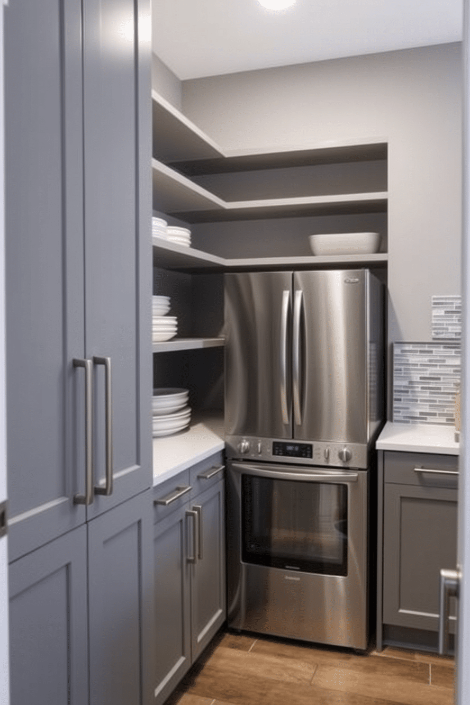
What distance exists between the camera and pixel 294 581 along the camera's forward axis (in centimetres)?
259

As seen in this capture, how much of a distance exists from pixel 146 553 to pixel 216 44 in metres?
2.37

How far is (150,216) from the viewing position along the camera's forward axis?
1824 millimetres

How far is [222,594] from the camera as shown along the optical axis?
8.71 ft

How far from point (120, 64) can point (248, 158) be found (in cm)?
153

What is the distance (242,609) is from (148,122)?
80.6 inches

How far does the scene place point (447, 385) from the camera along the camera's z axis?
2.94 metres

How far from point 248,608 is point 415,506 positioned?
866mm

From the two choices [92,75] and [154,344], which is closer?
[92,75]

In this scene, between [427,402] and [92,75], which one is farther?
[427,402]

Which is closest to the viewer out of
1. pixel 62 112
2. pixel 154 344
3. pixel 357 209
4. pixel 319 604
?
pixel 62 112

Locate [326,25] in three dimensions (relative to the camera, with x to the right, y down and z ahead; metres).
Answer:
(0.41, -1.48, 2.73)

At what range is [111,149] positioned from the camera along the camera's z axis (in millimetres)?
1564

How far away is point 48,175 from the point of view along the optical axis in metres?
1.29

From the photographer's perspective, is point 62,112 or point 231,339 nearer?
point 62,112

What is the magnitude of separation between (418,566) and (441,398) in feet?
2.72

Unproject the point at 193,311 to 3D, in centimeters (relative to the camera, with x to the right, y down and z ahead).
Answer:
(-24, -24, 346)

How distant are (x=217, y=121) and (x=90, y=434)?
2385 mm

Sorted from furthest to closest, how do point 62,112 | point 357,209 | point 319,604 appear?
point 357,209
point 319,604
point 62,112

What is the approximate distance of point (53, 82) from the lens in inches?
51.4

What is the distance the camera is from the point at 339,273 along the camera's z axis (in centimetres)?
245

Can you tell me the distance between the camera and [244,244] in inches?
132

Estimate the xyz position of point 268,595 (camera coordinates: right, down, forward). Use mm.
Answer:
(146, 1066, 2646)
